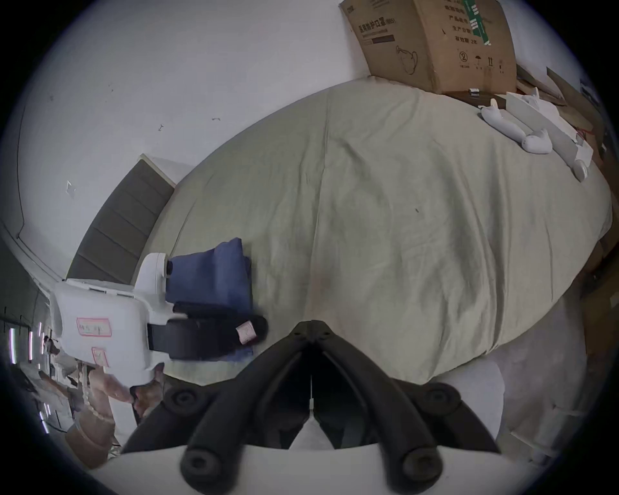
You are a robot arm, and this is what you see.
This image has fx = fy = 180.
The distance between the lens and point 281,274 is 241 millimetres.
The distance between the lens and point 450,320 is 131 millimetres.
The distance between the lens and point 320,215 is 264 millimetres.
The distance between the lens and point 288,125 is 570 millimetres.
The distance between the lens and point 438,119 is 276 millimetres.
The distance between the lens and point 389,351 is 144 millimetres.
